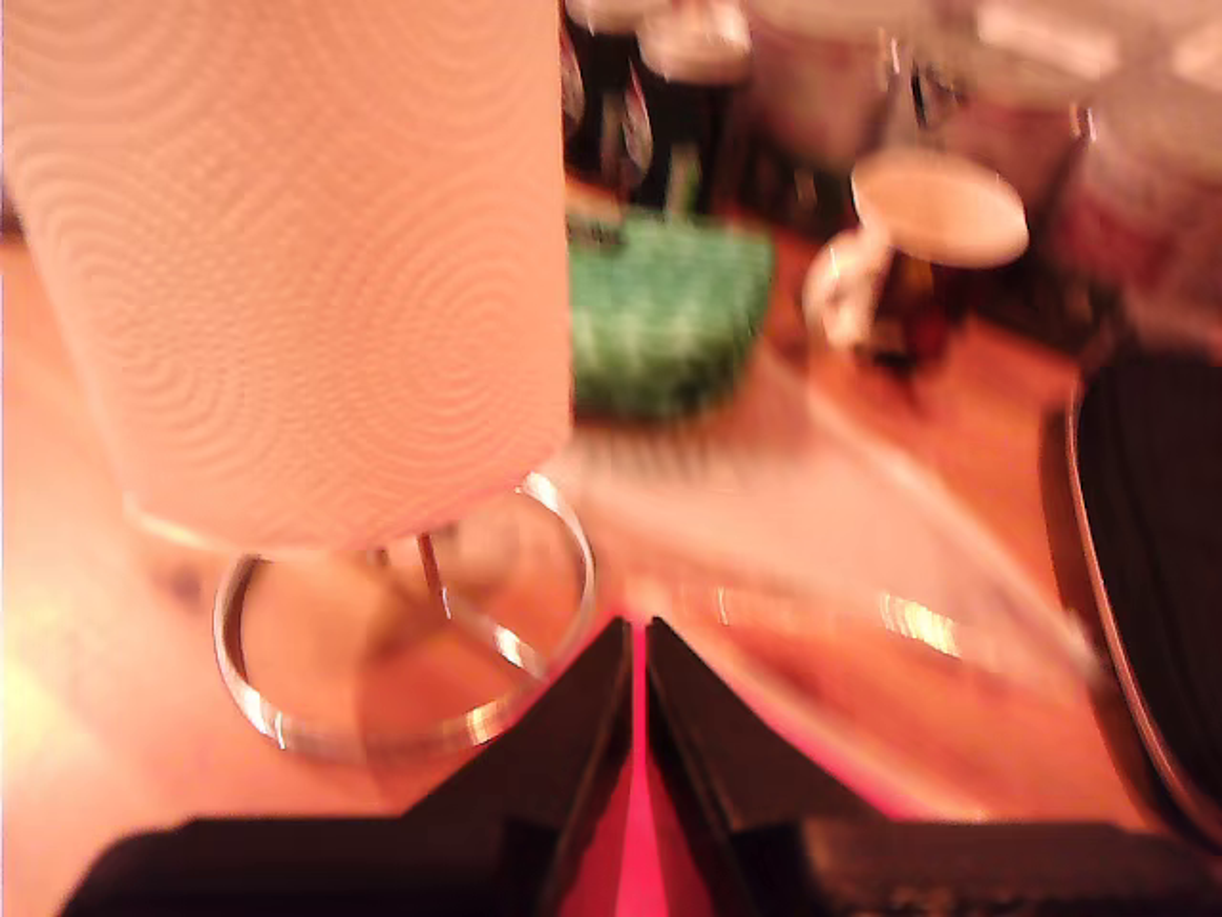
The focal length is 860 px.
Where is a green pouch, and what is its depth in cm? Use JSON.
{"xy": [669, 295], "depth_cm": 39.3}
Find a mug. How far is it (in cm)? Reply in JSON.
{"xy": [944, 220], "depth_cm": 43.1}
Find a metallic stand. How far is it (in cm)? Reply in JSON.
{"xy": [472, 726], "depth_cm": 29.2}
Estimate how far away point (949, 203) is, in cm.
43.0
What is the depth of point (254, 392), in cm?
18.9
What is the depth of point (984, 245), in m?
0.398
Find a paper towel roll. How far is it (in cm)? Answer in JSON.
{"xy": [294, 205], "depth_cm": 16.4}
